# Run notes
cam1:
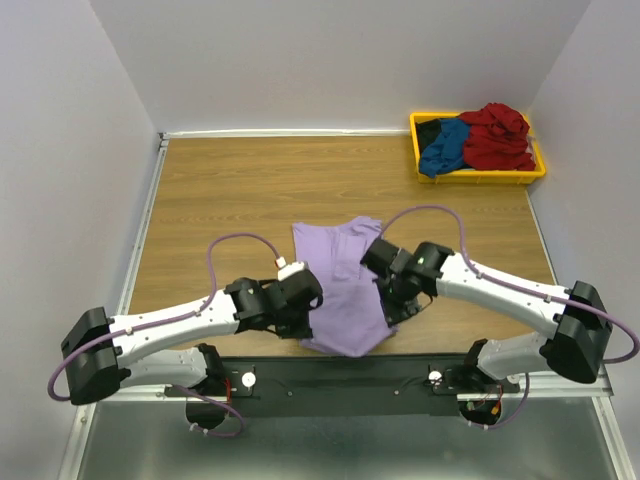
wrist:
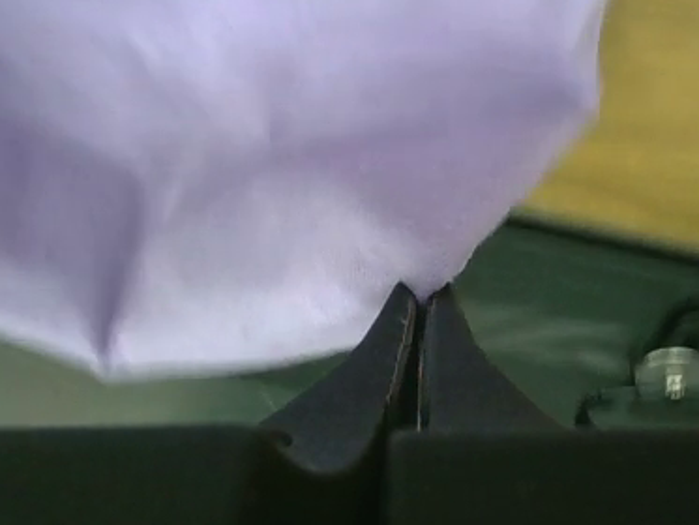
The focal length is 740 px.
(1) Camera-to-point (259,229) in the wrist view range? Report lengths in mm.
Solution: 189
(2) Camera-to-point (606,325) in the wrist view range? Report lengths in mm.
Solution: 269
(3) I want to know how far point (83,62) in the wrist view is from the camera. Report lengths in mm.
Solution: 207
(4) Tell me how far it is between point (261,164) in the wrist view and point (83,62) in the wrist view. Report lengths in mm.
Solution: 56
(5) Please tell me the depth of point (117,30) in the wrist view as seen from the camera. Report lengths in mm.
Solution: 200
